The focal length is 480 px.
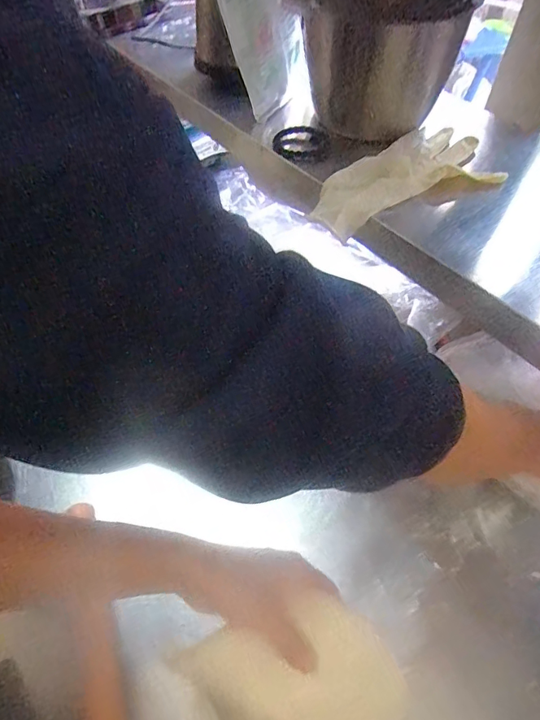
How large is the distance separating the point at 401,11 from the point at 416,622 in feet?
2.064

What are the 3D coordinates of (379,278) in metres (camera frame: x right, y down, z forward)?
(0.181, -0.135, 0.789)

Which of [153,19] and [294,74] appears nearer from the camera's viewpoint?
[294,74]

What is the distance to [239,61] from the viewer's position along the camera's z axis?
543 millimetres

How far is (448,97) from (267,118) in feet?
1.043

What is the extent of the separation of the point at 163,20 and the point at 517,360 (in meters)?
0.741

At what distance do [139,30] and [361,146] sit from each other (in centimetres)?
45.4

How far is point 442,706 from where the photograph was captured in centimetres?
47.8

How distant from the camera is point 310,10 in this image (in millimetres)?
505

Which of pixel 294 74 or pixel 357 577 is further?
pixel 294 74

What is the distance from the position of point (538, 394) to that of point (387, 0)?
45.1cm

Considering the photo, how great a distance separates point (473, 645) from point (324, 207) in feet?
1.616

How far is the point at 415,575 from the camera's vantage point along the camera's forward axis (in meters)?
0.553

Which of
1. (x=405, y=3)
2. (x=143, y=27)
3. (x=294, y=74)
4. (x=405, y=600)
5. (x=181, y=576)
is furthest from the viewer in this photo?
(x=143, y=27)

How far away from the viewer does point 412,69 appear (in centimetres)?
48.7

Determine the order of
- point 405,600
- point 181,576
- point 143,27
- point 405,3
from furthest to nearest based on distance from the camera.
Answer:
point 143,27, point 405,600, point 405,3, point 181,576

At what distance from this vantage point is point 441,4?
1.470ft

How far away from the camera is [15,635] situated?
34.0cm

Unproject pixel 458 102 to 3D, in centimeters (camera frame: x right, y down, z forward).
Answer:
(28.8, -39.3, 72.9)

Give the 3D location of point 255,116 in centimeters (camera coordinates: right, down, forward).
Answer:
(-1.7, -29.6, 58.1)

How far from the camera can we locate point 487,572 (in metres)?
0.556

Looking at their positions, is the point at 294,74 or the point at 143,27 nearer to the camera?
the point at 294,74

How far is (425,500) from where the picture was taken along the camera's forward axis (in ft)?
1.987
